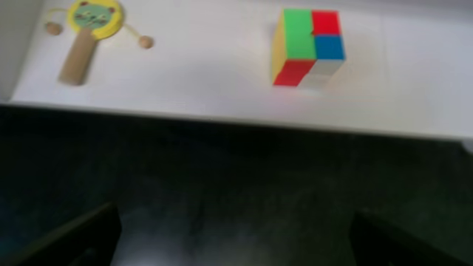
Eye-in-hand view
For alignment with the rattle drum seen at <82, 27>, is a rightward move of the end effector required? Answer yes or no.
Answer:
no
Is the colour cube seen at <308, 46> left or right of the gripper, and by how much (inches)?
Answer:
2.3 inches to the right
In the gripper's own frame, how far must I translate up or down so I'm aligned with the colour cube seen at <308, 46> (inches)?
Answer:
1.7 inches up
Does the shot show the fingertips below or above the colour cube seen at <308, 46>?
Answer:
below
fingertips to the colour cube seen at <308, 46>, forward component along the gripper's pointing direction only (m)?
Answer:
about 0.137 meters
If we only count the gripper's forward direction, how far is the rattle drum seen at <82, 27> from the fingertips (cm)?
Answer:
about 17.6 centimeters
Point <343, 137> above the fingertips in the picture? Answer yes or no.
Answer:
yes
